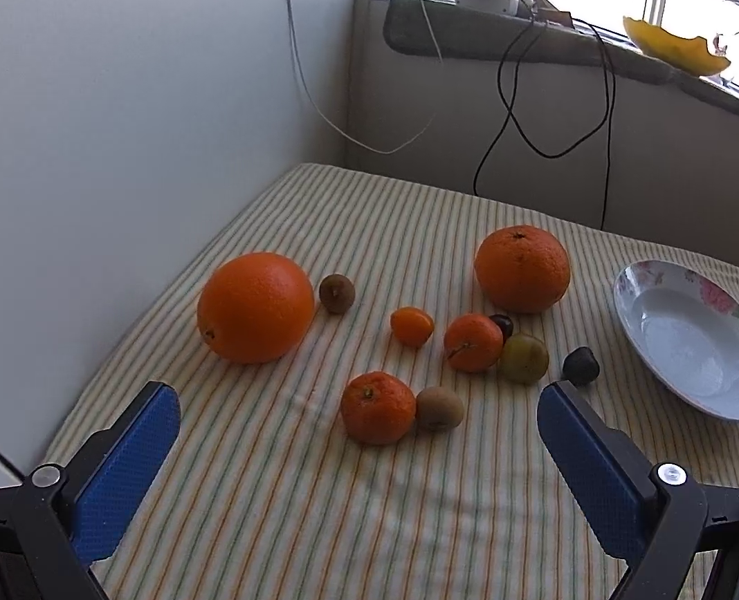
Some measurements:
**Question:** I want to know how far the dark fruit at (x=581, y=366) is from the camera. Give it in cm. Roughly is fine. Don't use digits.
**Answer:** twenty-five centimetres

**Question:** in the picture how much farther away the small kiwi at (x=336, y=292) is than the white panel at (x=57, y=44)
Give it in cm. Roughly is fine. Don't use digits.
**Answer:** fifteen centimetres

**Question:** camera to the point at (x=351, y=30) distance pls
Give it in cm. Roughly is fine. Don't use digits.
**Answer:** fifty-two centimetres

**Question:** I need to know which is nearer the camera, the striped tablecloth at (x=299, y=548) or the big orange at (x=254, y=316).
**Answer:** the striped tablecloth

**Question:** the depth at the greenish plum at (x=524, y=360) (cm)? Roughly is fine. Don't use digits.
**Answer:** twenty-five centimetres

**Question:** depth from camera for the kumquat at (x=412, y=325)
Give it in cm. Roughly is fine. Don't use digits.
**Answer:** twenty-seven centimetres

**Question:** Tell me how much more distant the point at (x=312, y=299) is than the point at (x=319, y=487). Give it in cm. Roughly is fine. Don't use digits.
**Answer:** six centimetres

